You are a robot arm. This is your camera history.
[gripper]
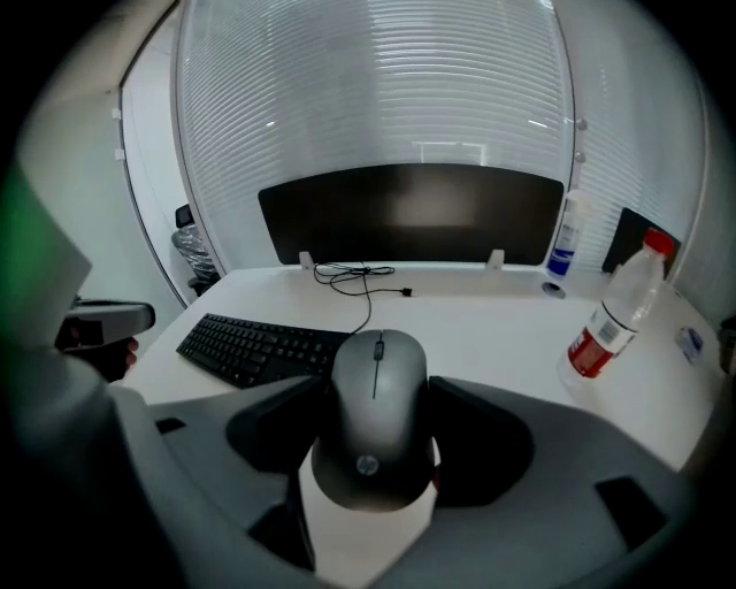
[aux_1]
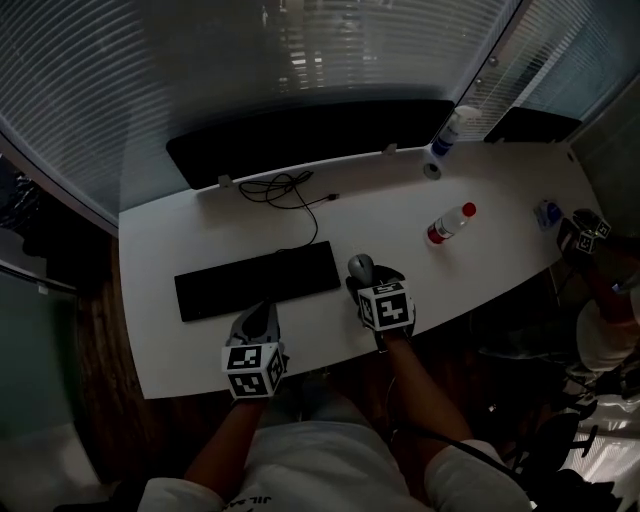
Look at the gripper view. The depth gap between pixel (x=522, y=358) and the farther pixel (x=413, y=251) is 8.8 inches.
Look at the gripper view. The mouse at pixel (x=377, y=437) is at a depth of 2.7 inches.
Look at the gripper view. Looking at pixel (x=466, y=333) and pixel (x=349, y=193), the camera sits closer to pixel (x=466, y=333).
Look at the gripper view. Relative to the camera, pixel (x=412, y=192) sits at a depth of 13.6 inches.
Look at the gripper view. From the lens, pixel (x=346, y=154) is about 13.8 inches away.
